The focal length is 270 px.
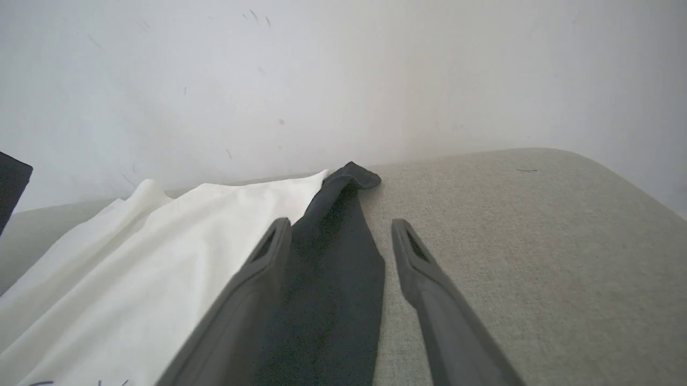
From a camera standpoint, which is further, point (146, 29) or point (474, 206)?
point (146, 29)

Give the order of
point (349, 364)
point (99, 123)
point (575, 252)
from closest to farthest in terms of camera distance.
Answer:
1. point (349, 364)
2. point (575, 252)
3. point (99, 123)

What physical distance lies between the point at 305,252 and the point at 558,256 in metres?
0.184

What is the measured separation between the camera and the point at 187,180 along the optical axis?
1.849ft

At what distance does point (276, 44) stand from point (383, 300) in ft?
1.274

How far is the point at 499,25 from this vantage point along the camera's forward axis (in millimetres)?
360

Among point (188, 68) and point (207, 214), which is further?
point (188, 68)

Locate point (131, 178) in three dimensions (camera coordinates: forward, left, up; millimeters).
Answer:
(573, 463, 29)

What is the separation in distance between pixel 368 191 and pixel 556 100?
367mm

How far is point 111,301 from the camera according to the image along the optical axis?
20.6 centimetres

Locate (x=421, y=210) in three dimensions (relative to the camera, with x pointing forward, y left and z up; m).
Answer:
(0.248, -0.075, -0.018)

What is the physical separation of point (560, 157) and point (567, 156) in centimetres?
1.0

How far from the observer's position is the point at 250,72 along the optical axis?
0.422 meters

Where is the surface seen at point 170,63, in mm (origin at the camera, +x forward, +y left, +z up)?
(422, 278, 209)

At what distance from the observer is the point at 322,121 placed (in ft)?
1.512

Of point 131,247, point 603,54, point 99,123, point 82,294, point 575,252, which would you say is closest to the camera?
point 575,252

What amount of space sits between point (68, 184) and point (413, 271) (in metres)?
0.848

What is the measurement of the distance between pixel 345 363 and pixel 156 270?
188mm

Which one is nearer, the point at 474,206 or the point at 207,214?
the point at 474,206

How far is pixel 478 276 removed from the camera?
18.1cm

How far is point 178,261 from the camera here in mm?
236

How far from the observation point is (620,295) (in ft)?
0.514

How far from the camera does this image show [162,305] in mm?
196
